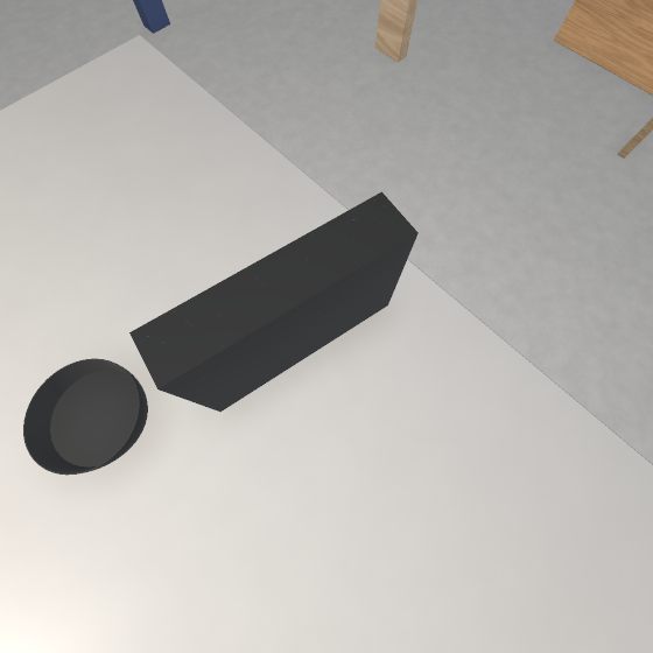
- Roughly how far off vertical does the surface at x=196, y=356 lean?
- Around 89°
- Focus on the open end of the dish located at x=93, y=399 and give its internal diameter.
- Around 11.2 centimeters
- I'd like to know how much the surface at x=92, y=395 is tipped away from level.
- Around 0°
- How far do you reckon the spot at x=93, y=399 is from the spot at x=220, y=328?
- Around 23.3 centimeters
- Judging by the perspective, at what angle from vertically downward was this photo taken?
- Around 20°
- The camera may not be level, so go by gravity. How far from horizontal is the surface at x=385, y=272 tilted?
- Around 90°
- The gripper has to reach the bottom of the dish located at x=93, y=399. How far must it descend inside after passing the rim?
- Around 2.7 centimeters
